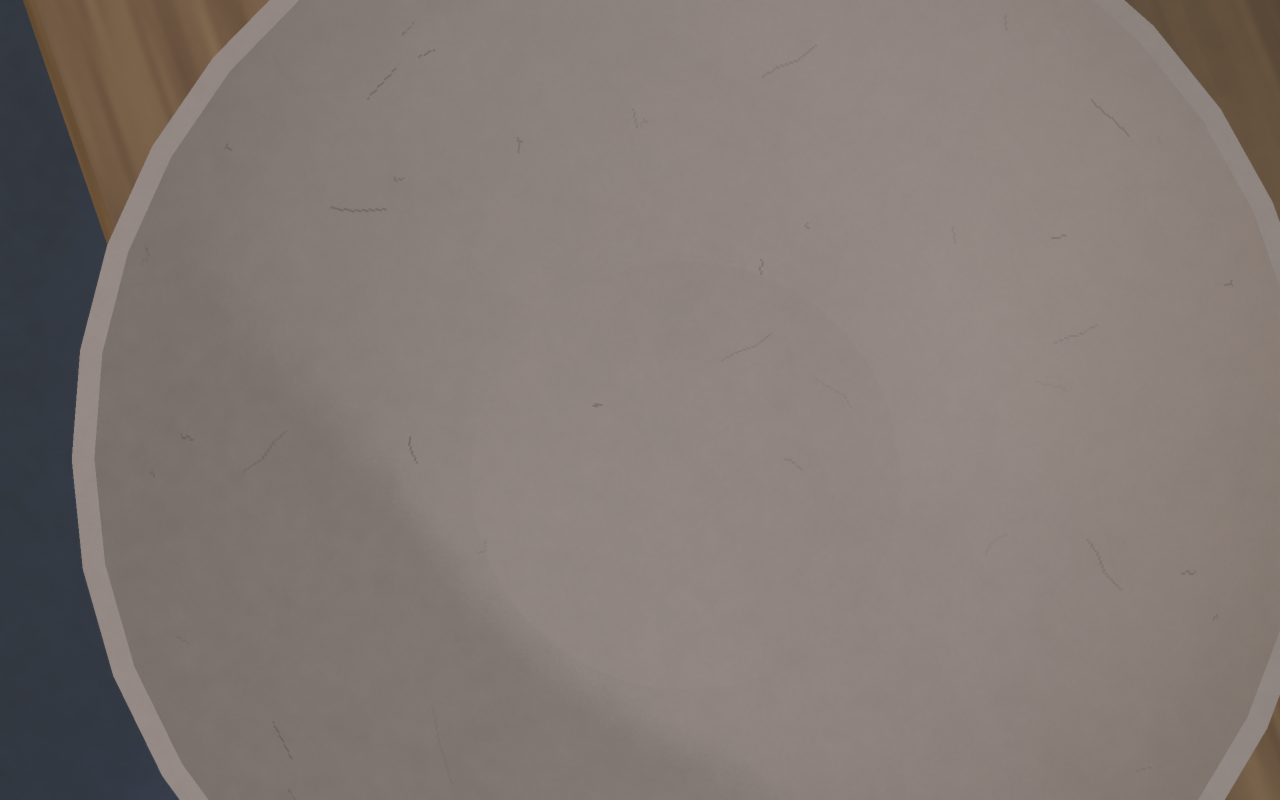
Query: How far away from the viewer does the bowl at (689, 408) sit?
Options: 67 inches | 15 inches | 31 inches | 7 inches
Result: 15 inches
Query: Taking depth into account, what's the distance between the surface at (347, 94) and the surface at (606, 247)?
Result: 2 inches
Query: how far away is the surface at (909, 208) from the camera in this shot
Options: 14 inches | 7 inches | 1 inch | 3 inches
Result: 14 inches
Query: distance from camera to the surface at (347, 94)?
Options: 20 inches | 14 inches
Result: 14 inches
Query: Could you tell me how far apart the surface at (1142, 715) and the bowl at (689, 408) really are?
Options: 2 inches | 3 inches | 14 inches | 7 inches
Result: 3 inches
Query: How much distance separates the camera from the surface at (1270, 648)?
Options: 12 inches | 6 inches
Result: 12 inches
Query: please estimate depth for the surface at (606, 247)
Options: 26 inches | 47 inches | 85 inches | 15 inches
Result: 15 inches
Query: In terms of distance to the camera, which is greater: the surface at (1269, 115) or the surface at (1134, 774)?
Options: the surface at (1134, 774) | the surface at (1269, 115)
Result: the surface at (1269, 115)
